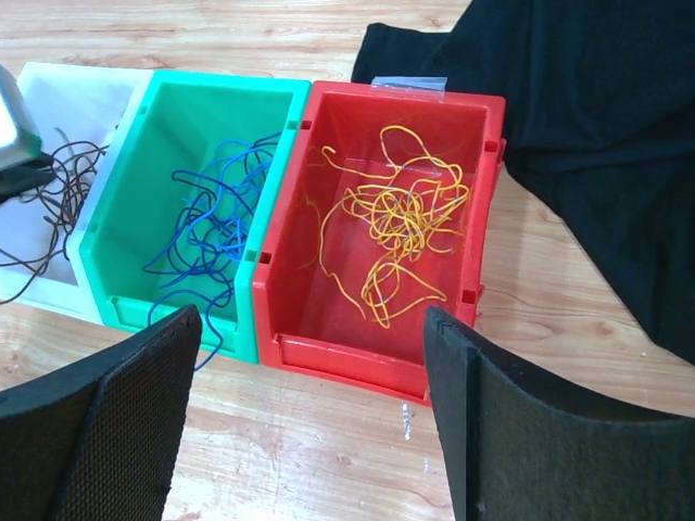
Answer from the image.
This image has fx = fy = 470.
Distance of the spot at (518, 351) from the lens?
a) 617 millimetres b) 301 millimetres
b
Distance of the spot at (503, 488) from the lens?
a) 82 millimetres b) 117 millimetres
a
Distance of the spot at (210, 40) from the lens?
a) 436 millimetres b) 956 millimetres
a
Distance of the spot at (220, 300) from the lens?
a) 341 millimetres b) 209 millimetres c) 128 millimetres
a
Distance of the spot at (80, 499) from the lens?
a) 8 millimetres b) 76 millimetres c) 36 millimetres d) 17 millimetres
b
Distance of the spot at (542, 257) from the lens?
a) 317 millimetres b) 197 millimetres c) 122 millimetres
a
